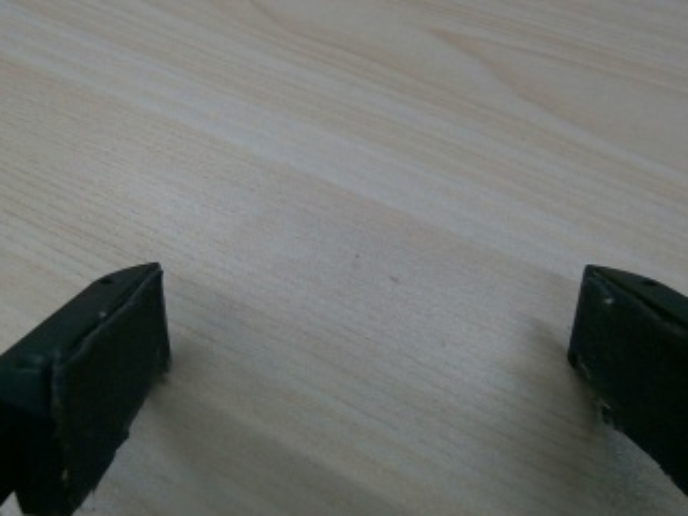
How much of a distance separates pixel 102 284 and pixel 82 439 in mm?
26

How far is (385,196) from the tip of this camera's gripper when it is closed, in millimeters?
27

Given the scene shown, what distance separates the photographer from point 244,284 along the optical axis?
10.8 centimetres

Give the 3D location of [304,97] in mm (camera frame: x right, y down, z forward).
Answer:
(-12, -47, 136)

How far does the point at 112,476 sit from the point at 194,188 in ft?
0.225

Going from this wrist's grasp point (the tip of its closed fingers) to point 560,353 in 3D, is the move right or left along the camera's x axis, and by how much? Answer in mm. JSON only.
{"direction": "right", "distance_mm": 43}

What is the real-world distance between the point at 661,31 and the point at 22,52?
206mm

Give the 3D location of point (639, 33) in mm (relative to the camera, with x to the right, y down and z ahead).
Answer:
(97, -74, 155)

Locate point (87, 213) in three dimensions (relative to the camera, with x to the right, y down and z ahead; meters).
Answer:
(-0.065, -0.011, 0.115)

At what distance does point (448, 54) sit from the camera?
5.79 inches

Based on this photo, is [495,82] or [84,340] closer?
[84,340]

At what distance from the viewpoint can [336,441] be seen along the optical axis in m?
0.093

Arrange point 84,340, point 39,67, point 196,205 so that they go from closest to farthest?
point 84,340, point 196,205, point 39,67

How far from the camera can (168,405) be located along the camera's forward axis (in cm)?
9.5

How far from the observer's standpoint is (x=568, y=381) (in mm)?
101

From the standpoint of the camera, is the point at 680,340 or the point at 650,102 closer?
the point at 680,340

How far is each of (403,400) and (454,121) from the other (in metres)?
0.080

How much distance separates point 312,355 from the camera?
3.99 inches

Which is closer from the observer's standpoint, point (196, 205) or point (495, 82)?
point (196, 205)

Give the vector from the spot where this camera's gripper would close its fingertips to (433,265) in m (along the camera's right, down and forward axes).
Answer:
(0.016, -0.007, 0.000)

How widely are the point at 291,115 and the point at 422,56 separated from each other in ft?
0.154

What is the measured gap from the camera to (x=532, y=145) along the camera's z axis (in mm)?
131

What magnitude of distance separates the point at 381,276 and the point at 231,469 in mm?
53

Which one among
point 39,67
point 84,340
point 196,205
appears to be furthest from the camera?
point 39,67

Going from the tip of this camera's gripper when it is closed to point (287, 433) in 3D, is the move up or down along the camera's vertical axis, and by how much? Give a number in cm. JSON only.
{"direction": "down", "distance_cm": 2.7}

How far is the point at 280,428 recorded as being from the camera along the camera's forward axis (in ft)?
0.309

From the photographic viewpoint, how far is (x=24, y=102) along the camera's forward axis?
13.2 cm
